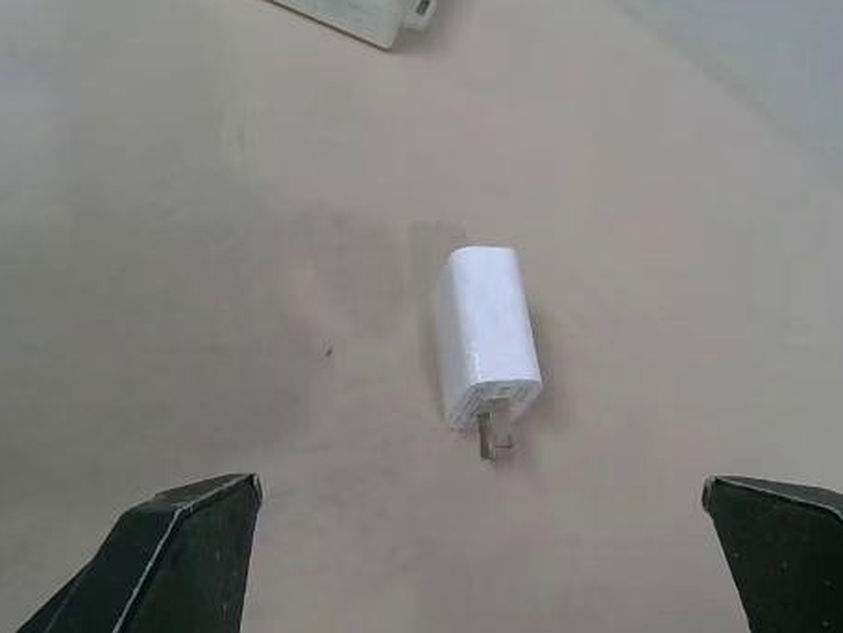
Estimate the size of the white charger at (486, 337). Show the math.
Physical size ≈ 7.0 cm
Opposite edges: (477, 246), (499, 456)
Apparent size = √((499 − 477)² + (456 − 246)²) = 211 px
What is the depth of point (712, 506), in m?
0.103
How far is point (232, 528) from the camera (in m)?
0.093
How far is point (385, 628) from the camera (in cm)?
22.2
